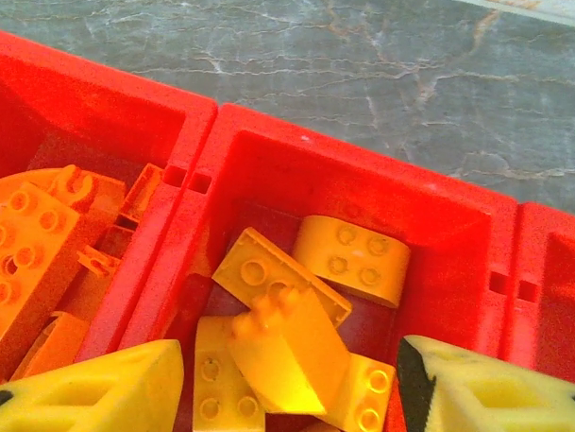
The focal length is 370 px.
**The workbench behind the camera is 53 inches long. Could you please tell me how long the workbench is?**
The workbench is 53 inches long.

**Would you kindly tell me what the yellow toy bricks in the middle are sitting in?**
A red plastic bin

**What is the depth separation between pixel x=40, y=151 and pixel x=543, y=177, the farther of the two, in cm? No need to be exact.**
3

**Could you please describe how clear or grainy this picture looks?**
Somewhat soft and grainy

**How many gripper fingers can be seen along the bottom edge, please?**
There are two gripper fingers in view.

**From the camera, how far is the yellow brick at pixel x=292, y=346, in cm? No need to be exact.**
14

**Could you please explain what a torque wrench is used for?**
A torque wrench is used to tighten a nut or bolt to a set torque.

